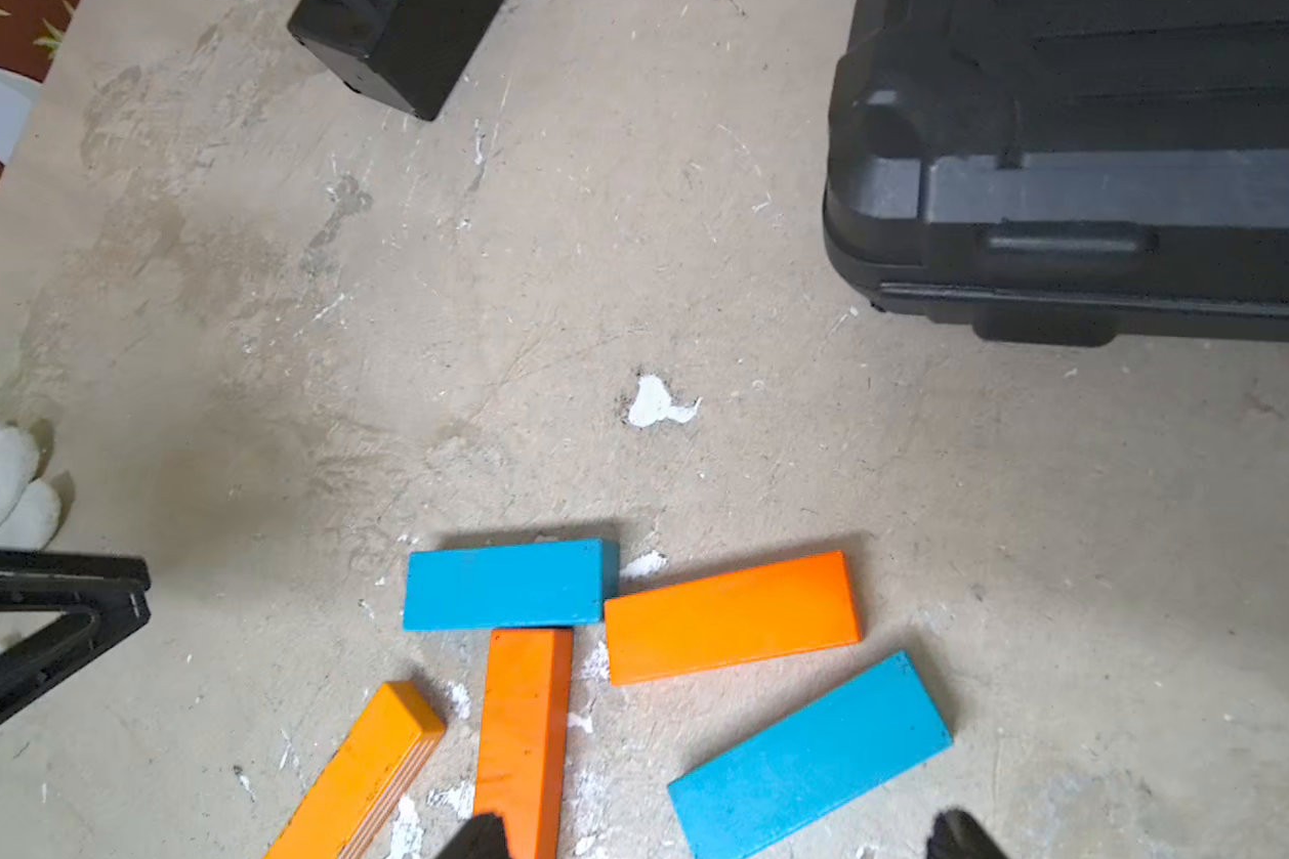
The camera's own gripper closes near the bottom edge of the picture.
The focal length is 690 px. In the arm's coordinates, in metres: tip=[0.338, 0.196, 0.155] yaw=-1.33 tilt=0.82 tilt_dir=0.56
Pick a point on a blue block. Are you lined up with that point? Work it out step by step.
Blue block: pixel (865, 730)
Going straight down, the gripper lands at: (852, 761)
Offset right in the image ≈ 0.004 m
Offset up in the image ≈ 0.009 m
Image right, in the arm's axes = (cos(yaw), sin(yaw)) = (cos(-1.33), sin(-1.33)) = (0.238, -0.971)
Image up, in the arm's axes = (-sin(yaw), cos(yaw)) = (0.971, 0.238)
Move = offset right × image right + offset up × image up = 0.004 × (0.238, -0.971) + 0.009 × (0.971, 0.238) = (0.010, -0.002) m
Goal = tip + move = (0.338, 0.196) + (0.010, -0.002) = (0.348, 0.194) m
Distance to move = √(0.010² + (-0.002)²) = 0.010 m
Lined up (within 0.02 m)? 0.010 < 0.02, so yes
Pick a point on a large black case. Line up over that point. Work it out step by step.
Large black case: pixel (1241, 90)
Going straight down, the gripper lands at: (852, 761)
Offset right in the image ≈ 0.109 m
Offset up in the image ≈ 0.148 m
Image right, in the arm's axes = (cos(yaw), sin(yaw)) = (cos(-1.33), sin(-1.33)) = (0.238, -0.971)
Image up, in the arm's axes = (-sin(yaw), cos(yaw)) = (0.971, 0.238)
Move = offset right × image right + offset up × image up = 0.109 × (0.238, -0.971) + 0.148 × (0.971, 0.238) = (0.170, -0.071) m
Goal = tip + move = (0.338, 0.196) + (0.170, -0.071) = (0.508, 0.125) m
Distance to move = √(0.170² + (-0.071)²) = 0.184 m
Lined up before the move (within 0.02 m)? 0.184 ≥ 0.02, so no
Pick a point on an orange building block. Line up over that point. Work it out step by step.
Orange building block: pixel (524, 722)
Going straight down, the gripper lands at: (852, 761)
Offset right in the image ≈ -0.119 m
Offset up in the image ≈ 0.009 m
Image right, in the arm's axes = (cos(yaw), sin(yaw)) = (cos(-1.33), sin(-1.33)) = (0.238, -0.971)
Image up, in the arm's axes = (-sin(yaw), cos(yaw)) = (0.971, 0.238)
Move = offset right × image right + offset up × image up = -0.119 × (0.238, -0.971) + 0.009 × (0.971, 0.238) = (-0.020, 0.118) m
Goal = tip + move = (0.338, 0.196) + (-0.020, 0.118) = (0.318, 0.314) m
Distance to move = √((-0.020)² + 0.118²) = 0.120 m
Lined up before the move (within 0.02 m)? 0.120 ≥ 0.02, so no
